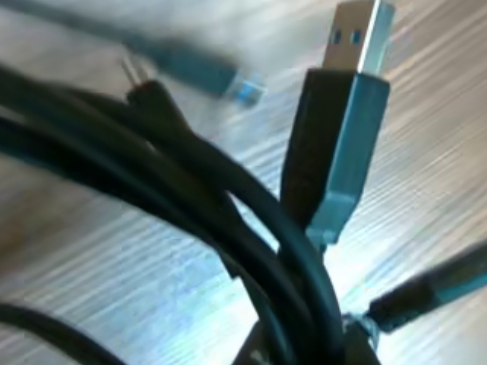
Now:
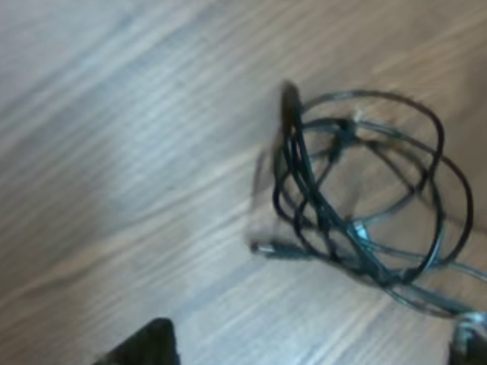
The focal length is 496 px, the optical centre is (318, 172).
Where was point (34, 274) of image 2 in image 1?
out of view
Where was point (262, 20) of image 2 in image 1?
out of view
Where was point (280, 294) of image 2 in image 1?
[90, 303]
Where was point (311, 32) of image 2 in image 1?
out of view
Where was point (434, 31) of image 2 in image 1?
out of view
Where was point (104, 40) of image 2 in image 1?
out of view
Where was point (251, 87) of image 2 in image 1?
out of view
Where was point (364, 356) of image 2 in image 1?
out of view
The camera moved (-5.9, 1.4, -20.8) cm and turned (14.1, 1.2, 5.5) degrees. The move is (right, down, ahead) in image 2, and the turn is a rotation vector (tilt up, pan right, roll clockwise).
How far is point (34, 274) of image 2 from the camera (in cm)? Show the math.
Match in image 1: out of view, so can't triangulate
Depth: about 31.8 cm
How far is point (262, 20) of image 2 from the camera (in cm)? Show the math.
Match in image 1: out of view, so can't triangulate
Depth: about 37.3 cm
